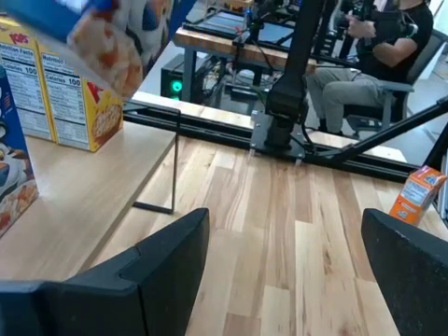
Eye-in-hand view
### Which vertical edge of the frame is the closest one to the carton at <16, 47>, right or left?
left

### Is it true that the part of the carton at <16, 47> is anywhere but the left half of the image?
no

